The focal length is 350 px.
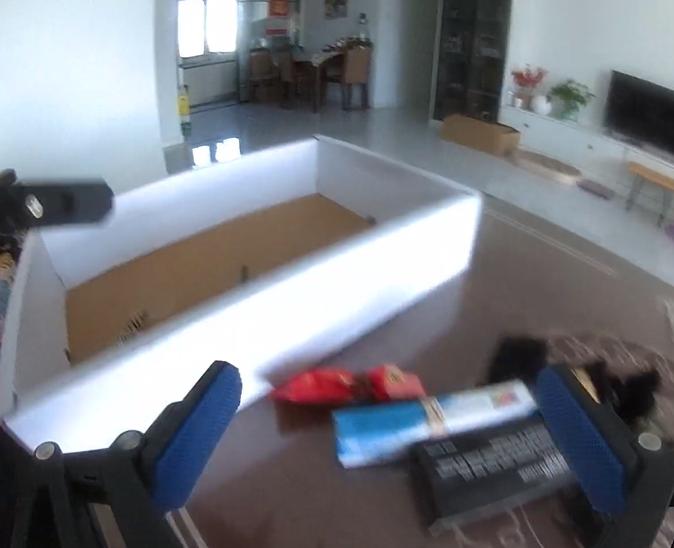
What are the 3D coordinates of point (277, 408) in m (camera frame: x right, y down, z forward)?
(-0.050, 0.107, 0.267)

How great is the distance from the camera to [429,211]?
1.023ft

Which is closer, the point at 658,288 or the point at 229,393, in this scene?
the point at 229,393

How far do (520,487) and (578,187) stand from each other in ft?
8.641

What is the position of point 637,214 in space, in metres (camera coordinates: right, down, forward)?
(2.058, -0.405, 1.746)

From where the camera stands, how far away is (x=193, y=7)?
354.1cm

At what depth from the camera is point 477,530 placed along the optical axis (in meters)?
0.172

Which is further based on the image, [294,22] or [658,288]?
[294,22]

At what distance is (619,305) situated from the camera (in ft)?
1.103

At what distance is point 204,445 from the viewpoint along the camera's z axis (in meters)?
0.088

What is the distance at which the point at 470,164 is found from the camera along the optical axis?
2378 mm

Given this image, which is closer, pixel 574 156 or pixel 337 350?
pixel 337 350

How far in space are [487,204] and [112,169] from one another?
199.6 cm

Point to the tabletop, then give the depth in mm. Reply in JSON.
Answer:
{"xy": [324, 528], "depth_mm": 186}

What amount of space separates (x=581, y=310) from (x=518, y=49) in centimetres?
312.5

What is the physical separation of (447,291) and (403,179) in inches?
6.08

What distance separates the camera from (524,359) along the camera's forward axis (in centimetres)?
23.1

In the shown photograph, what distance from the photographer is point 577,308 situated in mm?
341
